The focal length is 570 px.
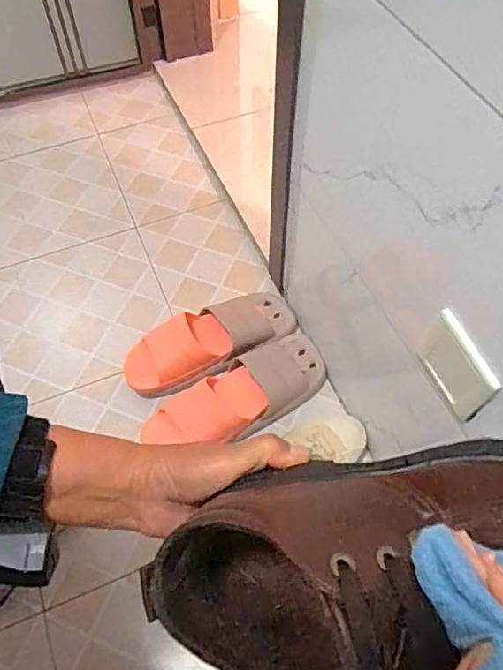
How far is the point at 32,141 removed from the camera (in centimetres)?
120.8

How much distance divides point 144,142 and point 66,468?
96.7 cm

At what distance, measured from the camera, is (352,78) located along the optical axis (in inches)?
24.48

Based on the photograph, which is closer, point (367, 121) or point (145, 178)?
point (367, 121)

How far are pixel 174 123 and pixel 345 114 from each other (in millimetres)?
662

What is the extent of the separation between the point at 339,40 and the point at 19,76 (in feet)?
3.061

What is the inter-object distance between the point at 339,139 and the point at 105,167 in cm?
63.0

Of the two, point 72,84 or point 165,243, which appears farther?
point 72,84

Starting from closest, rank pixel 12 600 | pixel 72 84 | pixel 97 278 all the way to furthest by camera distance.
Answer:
pixel 12 600
pixel 97 278
pixel 72 84

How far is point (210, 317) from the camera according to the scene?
0.926 m

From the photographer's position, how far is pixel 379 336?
92.8 cm

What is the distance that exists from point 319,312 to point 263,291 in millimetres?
104

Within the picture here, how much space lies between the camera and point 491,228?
33.02 inches

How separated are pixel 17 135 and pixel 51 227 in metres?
0.288

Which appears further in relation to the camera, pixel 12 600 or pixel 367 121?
pixel 12 600

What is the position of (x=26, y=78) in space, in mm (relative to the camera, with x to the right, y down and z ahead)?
(-508, -579, 1251)

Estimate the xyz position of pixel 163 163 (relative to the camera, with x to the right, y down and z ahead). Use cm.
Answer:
(-18.3, -35.9, 117.6)

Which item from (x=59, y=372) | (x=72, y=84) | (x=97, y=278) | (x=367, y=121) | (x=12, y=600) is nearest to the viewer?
(x=367, y=121)

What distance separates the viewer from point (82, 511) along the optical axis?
382 mm

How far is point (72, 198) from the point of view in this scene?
1.132m

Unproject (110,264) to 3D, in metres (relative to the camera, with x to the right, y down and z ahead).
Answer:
(-0.262, -0.132, 1.051)

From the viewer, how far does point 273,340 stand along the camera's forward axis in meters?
0.921

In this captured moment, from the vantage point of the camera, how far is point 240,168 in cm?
119.1
